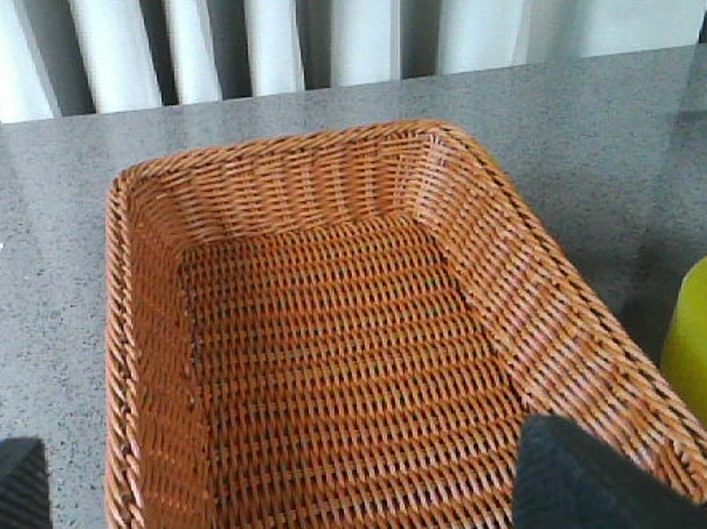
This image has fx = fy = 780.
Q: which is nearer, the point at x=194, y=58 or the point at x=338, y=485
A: the point at x=338, y=485
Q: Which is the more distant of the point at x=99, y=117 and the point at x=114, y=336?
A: the point at x=99, y=117
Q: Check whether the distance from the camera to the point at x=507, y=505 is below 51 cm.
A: yep
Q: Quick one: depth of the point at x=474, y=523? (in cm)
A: approximately 35.7 cm
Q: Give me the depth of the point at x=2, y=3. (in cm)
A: approximately 64.0 cm
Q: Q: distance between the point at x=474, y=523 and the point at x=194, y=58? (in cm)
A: approximately 49.8 cm
